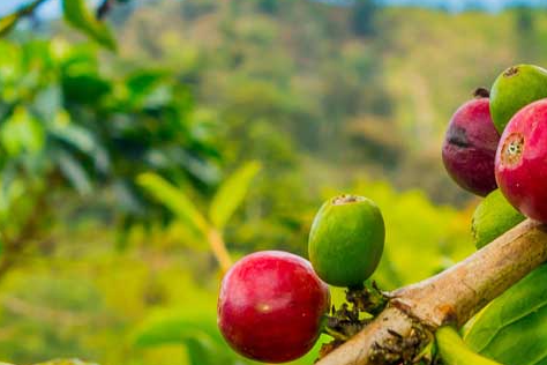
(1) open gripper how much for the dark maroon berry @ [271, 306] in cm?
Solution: 1.3 centimeters
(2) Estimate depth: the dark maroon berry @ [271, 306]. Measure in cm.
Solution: 14.1 centimeters
